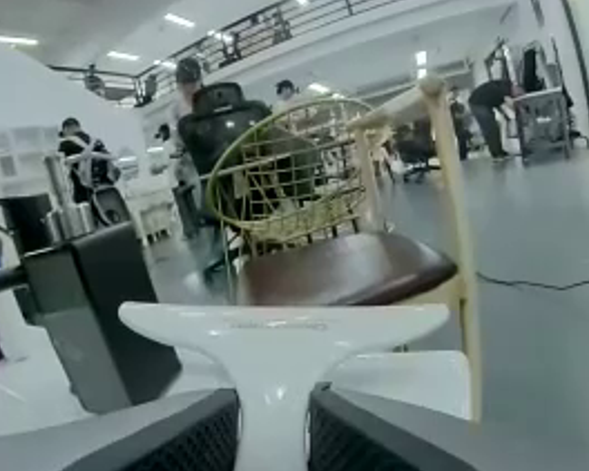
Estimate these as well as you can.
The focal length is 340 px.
Depth to the surface at x=237, y=130, please. Tell me briefly.
1.82 m from the camera.

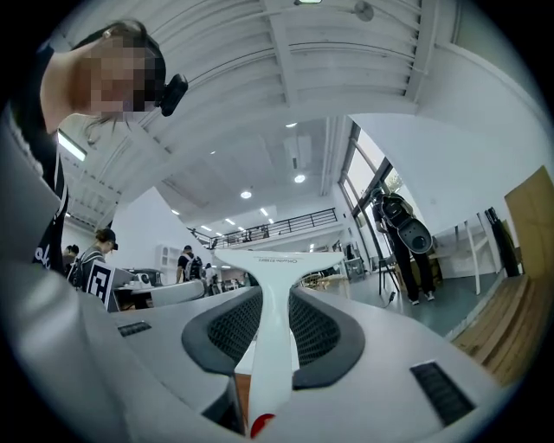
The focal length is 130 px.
Depth to the surface at x=355, y=170, please. Tell me briefly.
4.28 m from the camera.

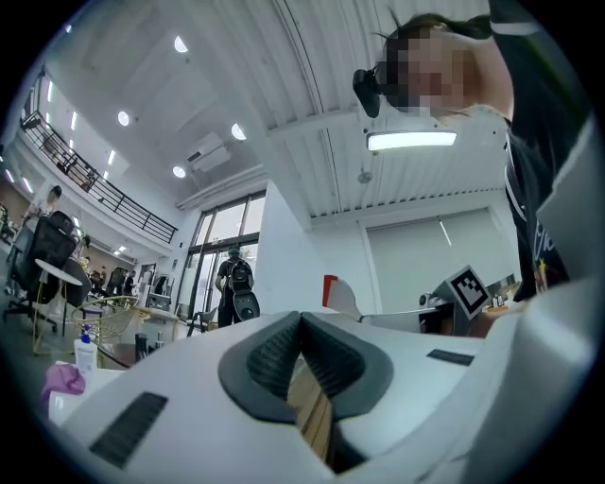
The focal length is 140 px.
Depth to the surface at x=175, y=288, please. Tell me briefly.
3.80 m from the camera.

